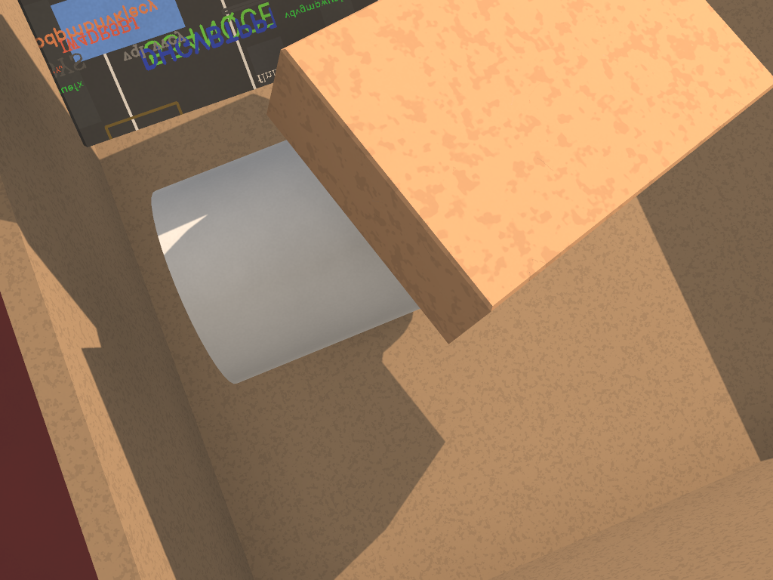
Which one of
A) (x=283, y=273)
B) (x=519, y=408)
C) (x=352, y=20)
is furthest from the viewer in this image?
(x=519, y=408)

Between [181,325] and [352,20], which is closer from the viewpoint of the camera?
[352,20]

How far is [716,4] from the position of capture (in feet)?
1.14

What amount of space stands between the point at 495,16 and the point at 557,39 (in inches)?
0.74

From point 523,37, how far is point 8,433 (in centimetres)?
26.5

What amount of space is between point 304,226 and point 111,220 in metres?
0.13

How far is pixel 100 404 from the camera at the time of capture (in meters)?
0.22

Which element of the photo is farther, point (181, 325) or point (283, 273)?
point (181, 325)

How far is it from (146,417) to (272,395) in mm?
73

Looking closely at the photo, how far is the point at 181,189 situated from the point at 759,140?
0.844ft

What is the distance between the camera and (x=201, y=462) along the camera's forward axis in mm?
303

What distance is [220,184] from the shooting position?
236mm

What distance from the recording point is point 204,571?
0.25m

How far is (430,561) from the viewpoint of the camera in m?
0.31

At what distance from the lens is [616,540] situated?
0.29 metres

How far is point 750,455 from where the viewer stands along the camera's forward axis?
1.047 feet

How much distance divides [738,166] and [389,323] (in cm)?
17.3

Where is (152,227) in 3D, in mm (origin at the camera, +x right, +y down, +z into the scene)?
(-104, -28, 331)

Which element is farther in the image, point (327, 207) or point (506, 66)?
point (327, 207)

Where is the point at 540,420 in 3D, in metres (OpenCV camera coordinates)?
(0.066, 0.056, 0.321)

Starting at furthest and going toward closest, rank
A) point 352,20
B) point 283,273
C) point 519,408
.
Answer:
point 519,408, point 283,273, point 352,20

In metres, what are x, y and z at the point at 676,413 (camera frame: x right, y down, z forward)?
(0.125, 0.053, 0.321)

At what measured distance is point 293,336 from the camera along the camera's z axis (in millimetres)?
239
